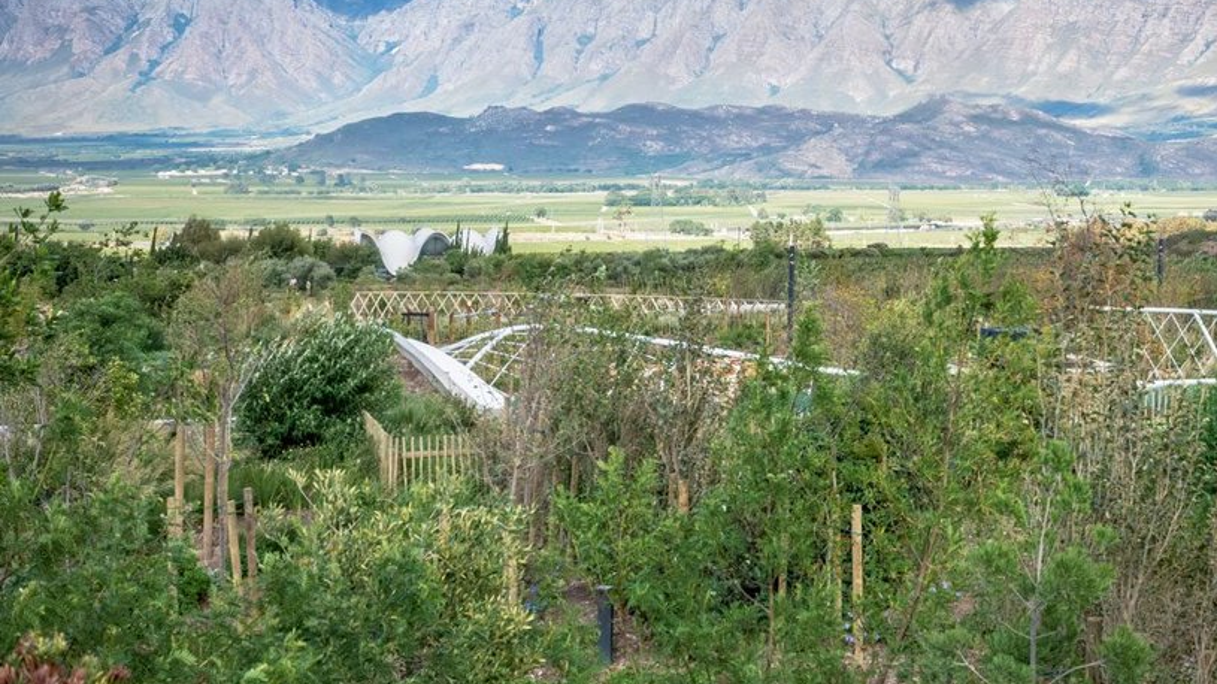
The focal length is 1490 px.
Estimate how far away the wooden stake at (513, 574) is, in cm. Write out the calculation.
Edge pixels: (512, 536), (512, 606)
True span ≈ 31.2 cm
Apparent span = 606 - 536 = 70 px
Distance from the camera = focal length · true span / apparent span = 1490 · 31.2 / 70 = 664.1 cm
